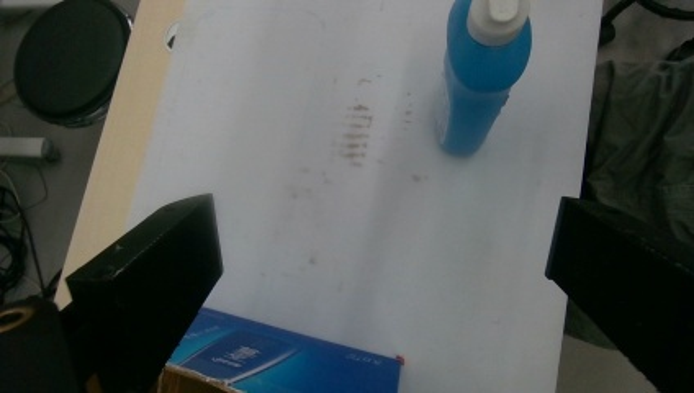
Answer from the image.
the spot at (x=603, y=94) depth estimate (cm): 49.0
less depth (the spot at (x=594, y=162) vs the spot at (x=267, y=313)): spot at (x=267, y=313)
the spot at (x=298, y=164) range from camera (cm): 41.1
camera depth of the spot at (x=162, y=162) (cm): 44.3
